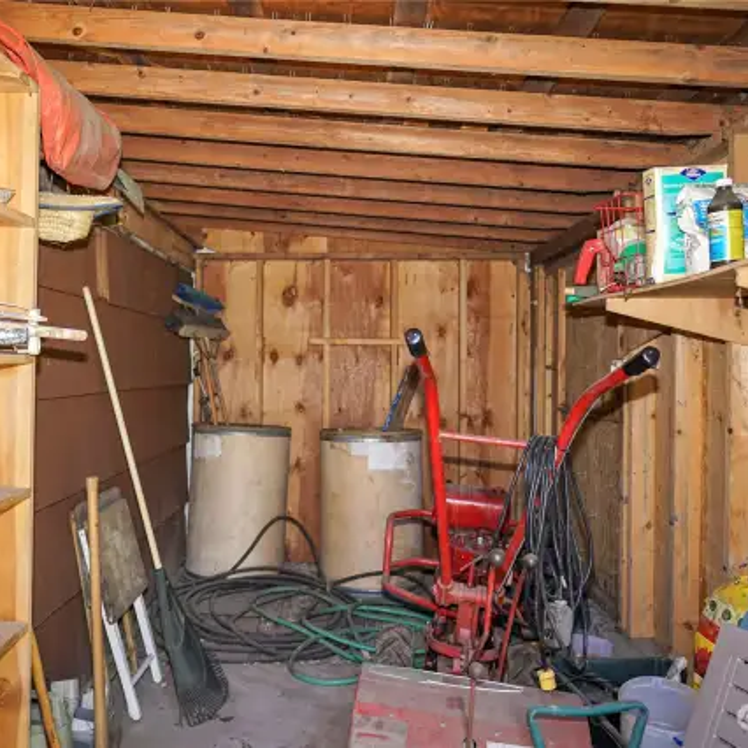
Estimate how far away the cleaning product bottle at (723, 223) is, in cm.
160.7
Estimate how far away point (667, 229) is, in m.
1.888
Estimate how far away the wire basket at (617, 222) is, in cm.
231.1
